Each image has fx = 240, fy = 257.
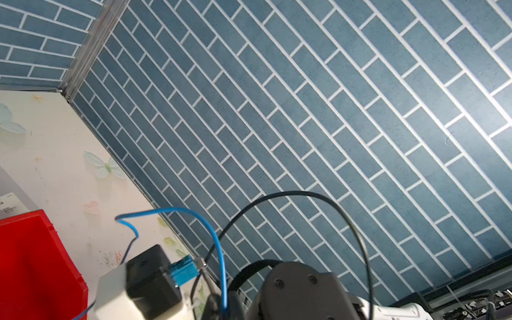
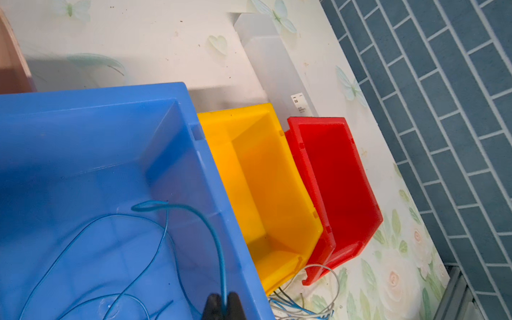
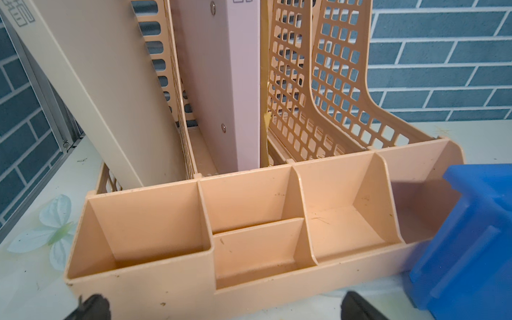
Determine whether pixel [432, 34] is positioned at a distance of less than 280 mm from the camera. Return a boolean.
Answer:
false
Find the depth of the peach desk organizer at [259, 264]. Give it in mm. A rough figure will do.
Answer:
218
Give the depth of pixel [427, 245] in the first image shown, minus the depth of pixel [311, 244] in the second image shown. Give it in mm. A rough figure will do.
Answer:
328
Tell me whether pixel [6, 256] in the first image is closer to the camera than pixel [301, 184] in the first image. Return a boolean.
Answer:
true
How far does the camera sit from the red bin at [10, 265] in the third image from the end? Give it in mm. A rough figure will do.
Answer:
316
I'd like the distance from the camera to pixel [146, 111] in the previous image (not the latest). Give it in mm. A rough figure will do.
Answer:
153
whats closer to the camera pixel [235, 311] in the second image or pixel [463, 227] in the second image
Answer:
pixel [235, 311] in the second image
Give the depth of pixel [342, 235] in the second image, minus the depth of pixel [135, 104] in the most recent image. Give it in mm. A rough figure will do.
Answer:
159
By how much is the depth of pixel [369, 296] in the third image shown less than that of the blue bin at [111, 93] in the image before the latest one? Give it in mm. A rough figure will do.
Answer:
46
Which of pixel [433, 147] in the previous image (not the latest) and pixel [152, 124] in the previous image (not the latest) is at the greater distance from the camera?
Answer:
pixel [433, 147] in the previous image (not the latest)
